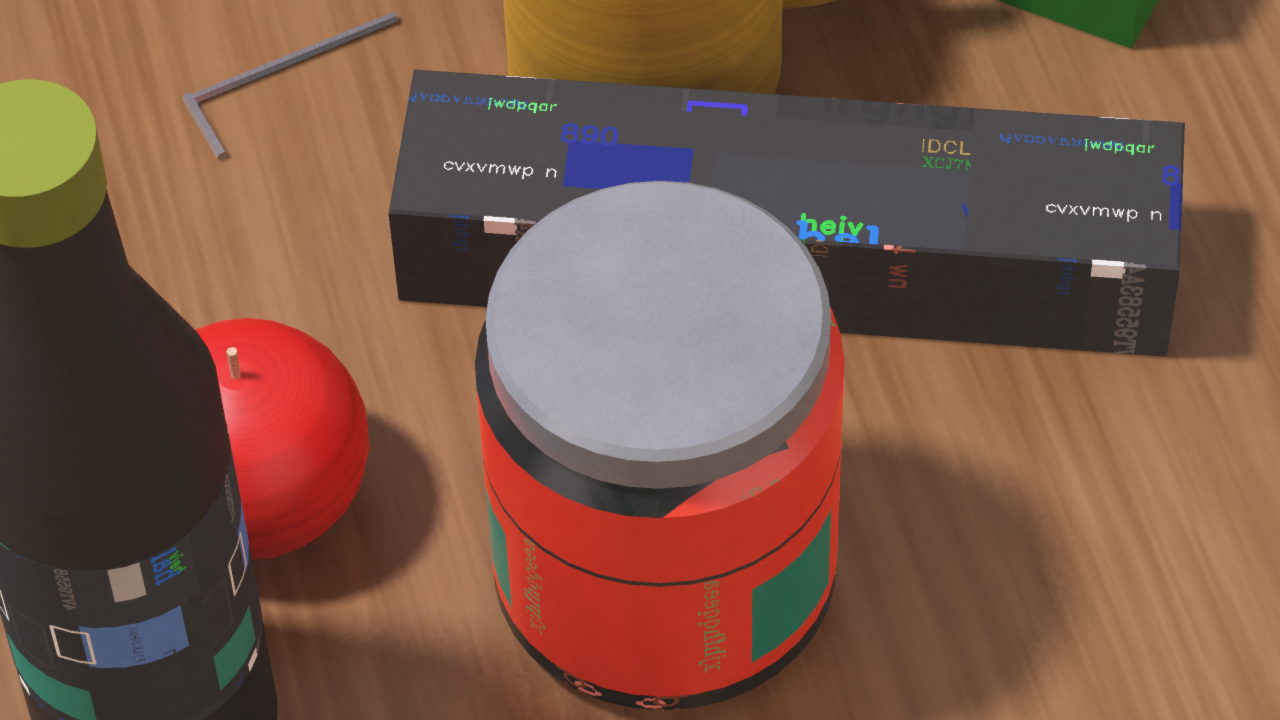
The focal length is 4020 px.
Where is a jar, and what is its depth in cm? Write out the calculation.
Location: (661, 444)
Endpoints: (482, 445), (840, 445)
Span in pixels = 840 - 482 = 358 px
Physical span ≈ 8.4 cm
Distance = focal length * physical span / span in pixels = 4020 * 8.4 / 358 = 94.3 cm
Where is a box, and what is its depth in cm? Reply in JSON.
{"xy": [841, 180], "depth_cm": 103.9}
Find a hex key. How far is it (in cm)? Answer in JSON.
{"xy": [270, 69], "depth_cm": 111.2}
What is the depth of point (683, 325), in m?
0.92
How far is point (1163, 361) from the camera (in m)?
1.05
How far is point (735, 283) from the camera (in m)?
0.93
